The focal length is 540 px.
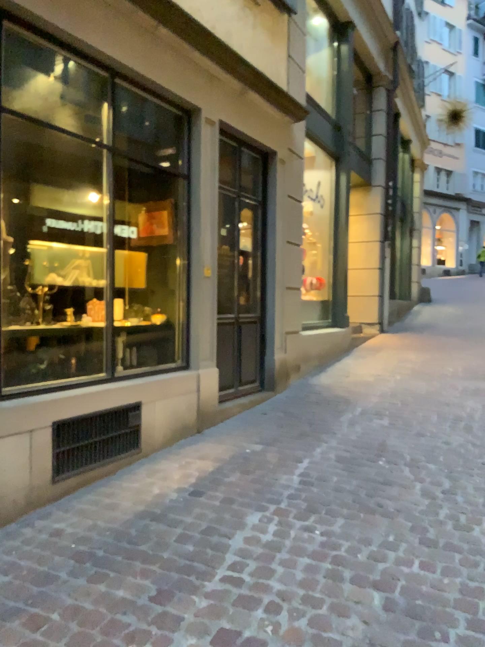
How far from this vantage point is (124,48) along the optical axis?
11.1 ft

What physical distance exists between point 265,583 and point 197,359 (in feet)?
7.39

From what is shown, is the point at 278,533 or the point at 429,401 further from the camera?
the point at 429,401

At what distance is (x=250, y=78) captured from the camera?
4.60 metres

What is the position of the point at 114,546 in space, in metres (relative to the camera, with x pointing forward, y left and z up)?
(2.48, 0.58, -1.05)

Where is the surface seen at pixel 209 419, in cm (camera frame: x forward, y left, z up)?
(440, 26, -83)

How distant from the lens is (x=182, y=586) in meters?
2.18

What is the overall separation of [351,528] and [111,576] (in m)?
1.14

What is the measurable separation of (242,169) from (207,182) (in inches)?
24.3

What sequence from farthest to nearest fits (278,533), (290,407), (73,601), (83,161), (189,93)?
(290,407) → (189,93) → (83,161) → (278,533) → (73,601)

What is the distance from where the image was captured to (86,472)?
3215 mm

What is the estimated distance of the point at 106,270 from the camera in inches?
139

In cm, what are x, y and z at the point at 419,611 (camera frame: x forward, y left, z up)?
(202, -66, -110)

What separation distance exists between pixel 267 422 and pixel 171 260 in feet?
5.00

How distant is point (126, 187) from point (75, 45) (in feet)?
4.51

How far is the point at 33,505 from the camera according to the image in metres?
2.85

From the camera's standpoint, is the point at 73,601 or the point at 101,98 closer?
the point at 73,601

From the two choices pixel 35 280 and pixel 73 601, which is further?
pixel 35 280

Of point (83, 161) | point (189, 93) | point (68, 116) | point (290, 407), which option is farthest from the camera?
point (290, 407)

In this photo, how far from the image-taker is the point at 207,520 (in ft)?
8.93

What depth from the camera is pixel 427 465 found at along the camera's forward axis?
343 centimetres

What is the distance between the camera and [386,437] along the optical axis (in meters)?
3.96

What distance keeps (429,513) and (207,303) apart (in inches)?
87.8
